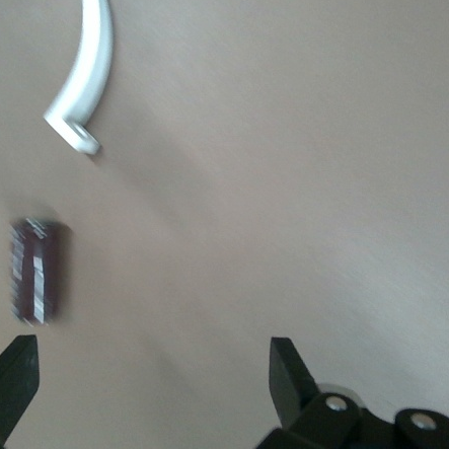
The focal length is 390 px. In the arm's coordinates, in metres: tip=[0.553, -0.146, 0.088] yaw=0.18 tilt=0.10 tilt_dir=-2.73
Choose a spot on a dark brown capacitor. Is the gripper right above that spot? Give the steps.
Dark brown capacitor: pixel (39, 271)
Where the gripper would land: (176, 288)
Gap right in the picture ~ -0.083 m
Gap up in the picture ~ 0.017 m
Picture right, in the arm's axes = (cos(yaw), sin(yaw)) = (cos(0.18), sin(0.18)) = (0.984, 0.179)
Picture up, in the arm's axes = (-sin(yaw), cos(yaw)) = (-0.179, 0.984)
Move = gap right * picture right + gap up * picture up = -0.083 * (0.984, 0.179) + 0.017 * (-0.179, 0.984) = (-0.085, 0.002) m
Goal = tip + move = (0.553, -0.146) + (-0.085, 0.002) = (0.468, -0.144) m
Length of the move = sqrt((-0.085)**2 + 0.002**2) = 0.085 m
Lined up (within 0.02 m)? 0.085 >= 0.02, so no
